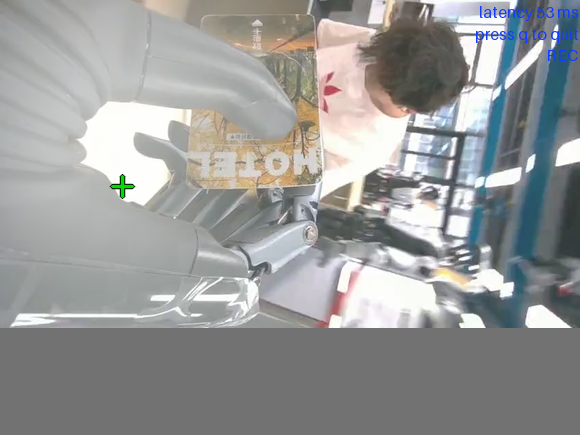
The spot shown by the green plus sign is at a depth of 17.2 in.
